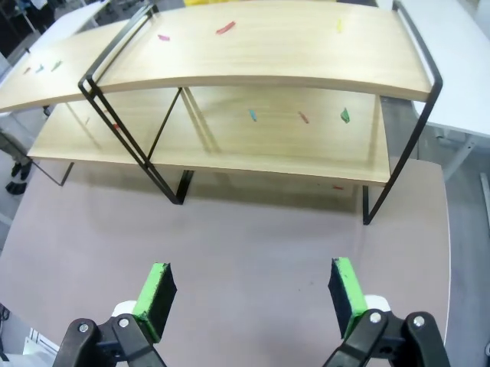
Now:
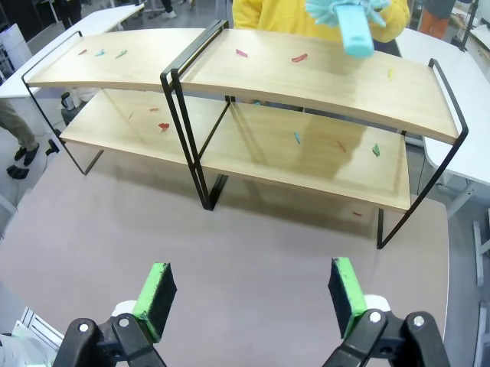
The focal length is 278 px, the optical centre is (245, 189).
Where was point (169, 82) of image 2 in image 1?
[88, 90]
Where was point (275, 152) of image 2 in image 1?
[229, 136]
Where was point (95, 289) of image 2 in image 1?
[82, 300]
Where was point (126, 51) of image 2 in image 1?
[61, 61]
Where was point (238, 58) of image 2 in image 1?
[159, 44]
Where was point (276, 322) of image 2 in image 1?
[257, 317]
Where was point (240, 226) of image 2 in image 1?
[211, 218]
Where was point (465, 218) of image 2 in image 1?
[470, 171]
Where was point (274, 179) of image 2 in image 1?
[228, 167]
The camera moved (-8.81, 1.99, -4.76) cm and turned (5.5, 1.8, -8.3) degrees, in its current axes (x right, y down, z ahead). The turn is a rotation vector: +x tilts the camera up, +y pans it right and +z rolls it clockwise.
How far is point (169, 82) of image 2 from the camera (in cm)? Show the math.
In image 1: (88, 90)
Lens distortion: too large to triangulate
Estimated depth ≈ 35.7 cm
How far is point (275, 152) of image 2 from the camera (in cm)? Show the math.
In image 1: (229, 136)
Lens distortion: small
Without the rotation = (229, 136) rotated by (-5.5, -1.8, 8.3) degrees = (226, 161)
Shift in x = 226 − 275 = -49 px
Pixels from centre = 226 − 245 = -19 px
Depth = (focal length × move right − pixels from centre × move ahead) / shift = (278 × (-8.81) − (-19) × (-4.76)) / (-49) = (-2449.18 − 90.44) / (-49) = -2539.62 / (-49) = 51.8 cm
